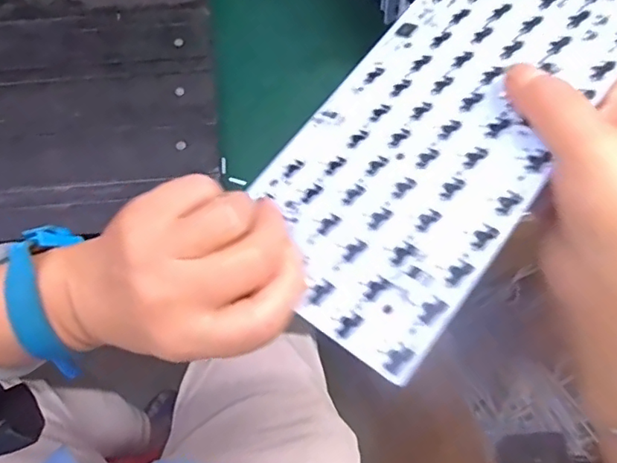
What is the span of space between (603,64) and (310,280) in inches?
6.54

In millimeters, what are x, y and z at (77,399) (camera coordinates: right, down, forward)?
(-297, 214, 703)

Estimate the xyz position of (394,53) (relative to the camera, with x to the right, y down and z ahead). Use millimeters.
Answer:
(47, -100, 301)

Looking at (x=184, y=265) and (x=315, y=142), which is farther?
(x=315, y=142)

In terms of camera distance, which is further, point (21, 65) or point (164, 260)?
point (21, 65)

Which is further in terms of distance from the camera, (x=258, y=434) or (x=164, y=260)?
(x=258, y=434)

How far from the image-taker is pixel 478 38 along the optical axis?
0.940 ft

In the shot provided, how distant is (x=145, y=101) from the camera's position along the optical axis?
449 mm

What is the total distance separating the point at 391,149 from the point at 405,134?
0.011m

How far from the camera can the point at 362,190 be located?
26.0 cm

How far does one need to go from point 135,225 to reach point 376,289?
0.354ft

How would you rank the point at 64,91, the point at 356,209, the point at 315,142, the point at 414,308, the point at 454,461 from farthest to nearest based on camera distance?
the point at 454,461, the point at 64,91, the point at 315,142, the point at 356,209, the point at 414,308

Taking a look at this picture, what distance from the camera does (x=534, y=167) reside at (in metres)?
0.238

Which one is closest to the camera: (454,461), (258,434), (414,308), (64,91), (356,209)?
(414,308)

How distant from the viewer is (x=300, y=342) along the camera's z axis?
25.01 inches

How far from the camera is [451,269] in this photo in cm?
22.7

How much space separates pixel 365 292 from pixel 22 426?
0.215m

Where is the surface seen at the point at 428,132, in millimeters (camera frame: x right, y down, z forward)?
(57, -48, 264)

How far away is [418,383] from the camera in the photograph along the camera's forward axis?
0.725 meters

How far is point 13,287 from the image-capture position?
27.4 cm

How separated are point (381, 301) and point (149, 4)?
15.39 inches

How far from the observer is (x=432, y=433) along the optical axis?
70.0cm

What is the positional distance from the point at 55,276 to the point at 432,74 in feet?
0.716
